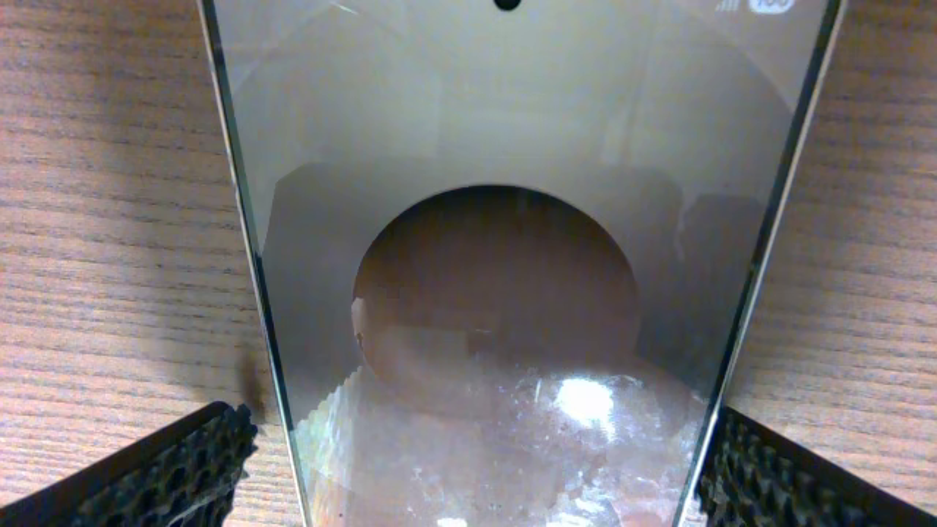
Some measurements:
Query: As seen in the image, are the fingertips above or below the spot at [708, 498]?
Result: above
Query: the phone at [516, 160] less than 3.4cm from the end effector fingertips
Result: nope
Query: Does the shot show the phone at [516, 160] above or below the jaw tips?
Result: above
